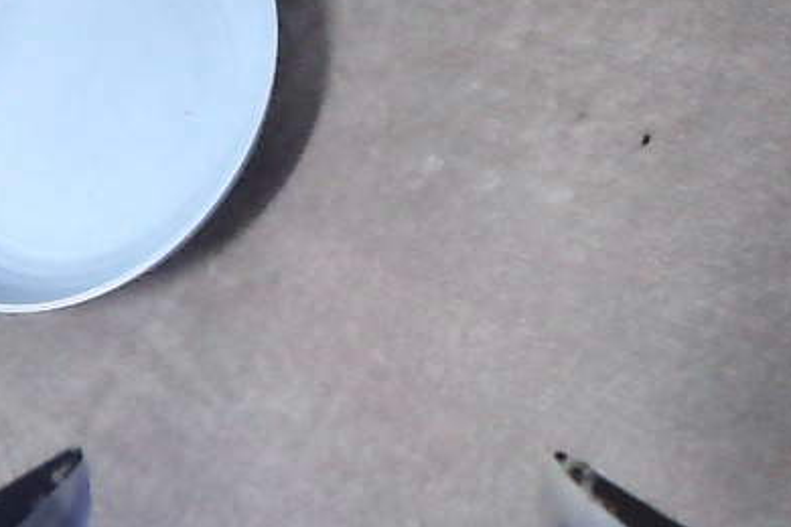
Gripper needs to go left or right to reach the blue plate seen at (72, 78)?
left
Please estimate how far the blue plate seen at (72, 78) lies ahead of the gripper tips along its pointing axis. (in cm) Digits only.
29.5
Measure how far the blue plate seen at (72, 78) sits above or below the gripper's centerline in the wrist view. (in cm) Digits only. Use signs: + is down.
-1.7
